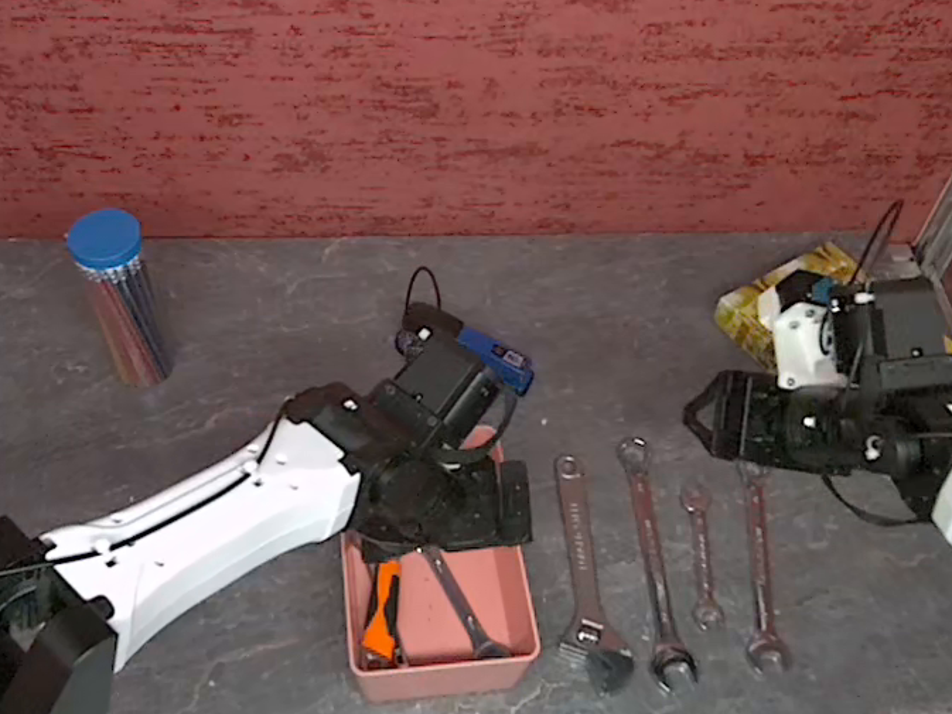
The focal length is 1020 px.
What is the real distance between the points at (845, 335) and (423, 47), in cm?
55.7
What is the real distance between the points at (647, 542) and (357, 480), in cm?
48.4
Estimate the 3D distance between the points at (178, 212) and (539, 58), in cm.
46.5
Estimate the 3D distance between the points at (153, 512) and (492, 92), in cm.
71.1
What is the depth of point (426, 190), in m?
1.213
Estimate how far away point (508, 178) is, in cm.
119.7
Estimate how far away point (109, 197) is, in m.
1.226
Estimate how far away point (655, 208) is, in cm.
122.9
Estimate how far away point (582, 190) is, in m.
1.206
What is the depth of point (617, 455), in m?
1.054
